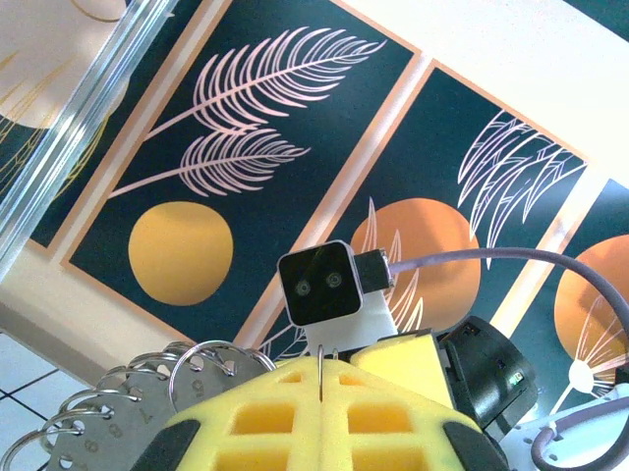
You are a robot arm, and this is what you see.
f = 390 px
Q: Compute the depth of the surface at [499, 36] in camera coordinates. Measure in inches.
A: 26 in
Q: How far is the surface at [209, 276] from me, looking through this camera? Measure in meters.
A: 0.66 m
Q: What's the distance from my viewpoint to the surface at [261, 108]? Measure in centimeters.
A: 65 cm
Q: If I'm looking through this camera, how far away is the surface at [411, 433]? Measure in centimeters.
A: 6 cm
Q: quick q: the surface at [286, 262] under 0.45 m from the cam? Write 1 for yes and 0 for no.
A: 1
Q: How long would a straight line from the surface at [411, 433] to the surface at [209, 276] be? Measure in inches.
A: 25 in
